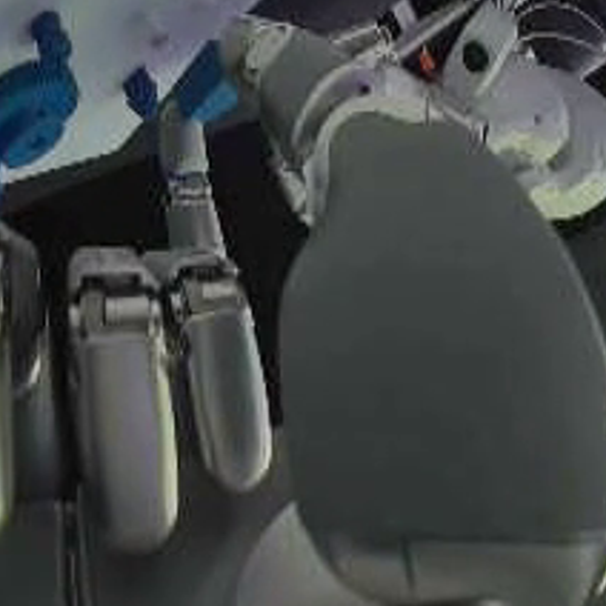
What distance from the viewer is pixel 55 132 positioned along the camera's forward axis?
163mm

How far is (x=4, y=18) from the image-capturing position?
0.099m

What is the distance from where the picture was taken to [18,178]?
0.732 feet

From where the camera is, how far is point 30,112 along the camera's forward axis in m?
0.141

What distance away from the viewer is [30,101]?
137 mm

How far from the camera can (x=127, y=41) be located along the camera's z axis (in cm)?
17.6

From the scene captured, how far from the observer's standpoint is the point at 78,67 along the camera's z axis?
0.540ft

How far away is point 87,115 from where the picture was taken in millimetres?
219
